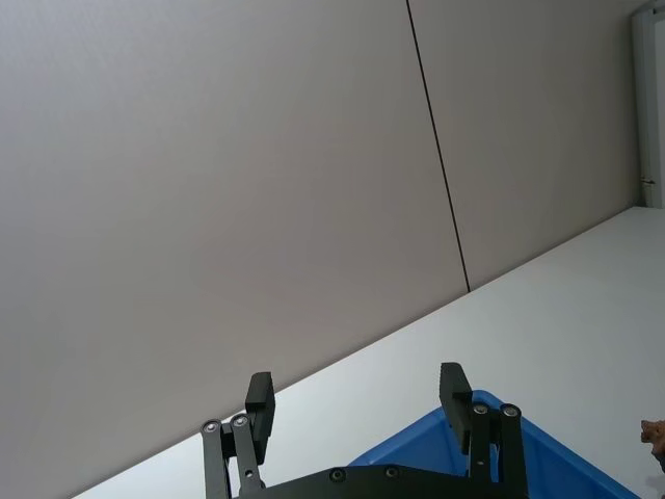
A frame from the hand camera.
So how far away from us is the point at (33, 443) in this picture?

About 44.6 cm

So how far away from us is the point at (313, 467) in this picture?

About 42.7 cm

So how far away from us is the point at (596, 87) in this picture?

About 70.9 cm

